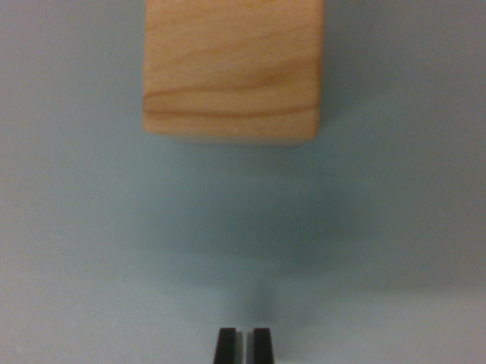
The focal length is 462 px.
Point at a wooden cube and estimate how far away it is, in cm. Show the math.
Position in the image: (232, 70)
Edges: (142, 67), (321, 72)
Apparent size = √((321 − 142)² + (72 − 67)²) = 179 px
True size ≈ 4.4 cm
Depth = focal length × true size / apparent size = 462 × 4.4 / 179 = 11.4 cm
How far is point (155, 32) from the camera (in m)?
0.113
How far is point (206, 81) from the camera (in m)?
0.114
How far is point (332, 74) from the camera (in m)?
0.158
